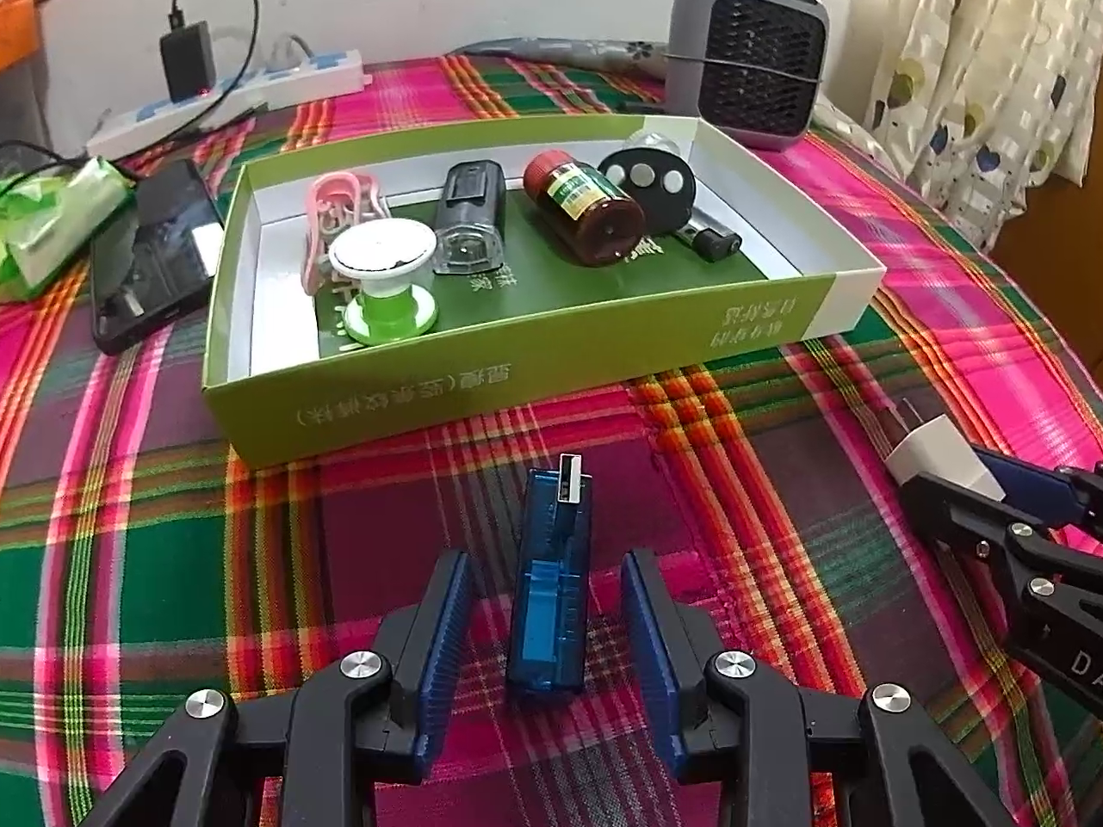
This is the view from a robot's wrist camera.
Q: Which way should the camera pan to push the green box at pixel (287, 387) out of the frame as quickly as possible: left or right?
1: left
2: right
A: 2
Q: With y measured downward from the top of the image, whose center has the lower y number, the blue USB stick at pixel (554, 546) or the brown bottle at pixel (584, 208)?
1: the brown bottle
2: the blue USB stick
A: 1
Q: With columns numbered from the right edge, is the column shift that would bring the green box at pixel (287, 387) to the centre positive or negative?
1: positive
2: negative
A: 2
